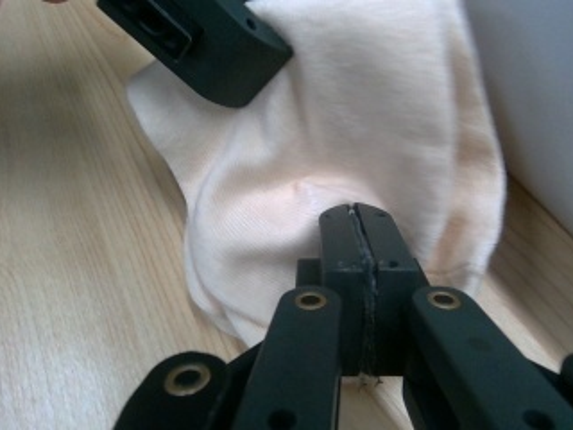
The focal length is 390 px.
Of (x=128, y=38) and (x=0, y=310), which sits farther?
(x=128, y=38)

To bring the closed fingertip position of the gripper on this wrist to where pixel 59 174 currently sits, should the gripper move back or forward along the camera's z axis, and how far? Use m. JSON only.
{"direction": "forward", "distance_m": 0.043}

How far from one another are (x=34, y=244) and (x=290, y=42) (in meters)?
0.113

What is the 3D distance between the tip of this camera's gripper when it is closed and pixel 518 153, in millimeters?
60

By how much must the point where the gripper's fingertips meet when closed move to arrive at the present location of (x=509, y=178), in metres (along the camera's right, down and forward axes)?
(0.058, -0.019, 0.015)

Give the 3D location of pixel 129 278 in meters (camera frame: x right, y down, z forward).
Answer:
(-0.049, 0.020, 0.128)

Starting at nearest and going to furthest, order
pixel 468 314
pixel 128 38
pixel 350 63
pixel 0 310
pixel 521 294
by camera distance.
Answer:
1. pixel 468 314
2. pixel 350 63
3. pixel 521 294
4. pixel 0 310
5. pixel 128 38

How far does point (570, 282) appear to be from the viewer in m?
0.107

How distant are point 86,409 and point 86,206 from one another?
6.8 cm

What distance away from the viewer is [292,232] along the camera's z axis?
0.311 ft

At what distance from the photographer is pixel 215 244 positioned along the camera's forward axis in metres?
0.098

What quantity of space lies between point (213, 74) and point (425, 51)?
4.6cm

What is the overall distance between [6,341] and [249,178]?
0.091 meters

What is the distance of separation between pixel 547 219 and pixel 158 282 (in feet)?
0.410

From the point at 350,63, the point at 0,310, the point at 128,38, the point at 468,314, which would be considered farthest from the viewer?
the point at 128,38

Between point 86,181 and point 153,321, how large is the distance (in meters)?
0.064

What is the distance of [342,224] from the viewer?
0.087 metres

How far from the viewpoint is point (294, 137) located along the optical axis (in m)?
0.095

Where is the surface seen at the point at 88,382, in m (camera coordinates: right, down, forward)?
(-0.055, 0.047, 0.113)

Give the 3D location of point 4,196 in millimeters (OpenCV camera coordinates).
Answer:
(-104, -7, 152)

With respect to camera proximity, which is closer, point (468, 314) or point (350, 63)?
point (468, 314)

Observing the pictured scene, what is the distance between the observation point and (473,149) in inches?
3.50

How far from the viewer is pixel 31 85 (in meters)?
0.184

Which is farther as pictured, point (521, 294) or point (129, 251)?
point (129, 251)

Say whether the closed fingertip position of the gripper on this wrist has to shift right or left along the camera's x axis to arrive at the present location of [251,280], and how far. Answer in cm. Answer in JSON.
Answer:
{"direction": "left", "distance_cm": 2.6}

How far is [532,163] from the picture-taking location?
0.112 metres

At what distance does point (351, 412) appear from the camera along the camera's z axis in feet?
0.293
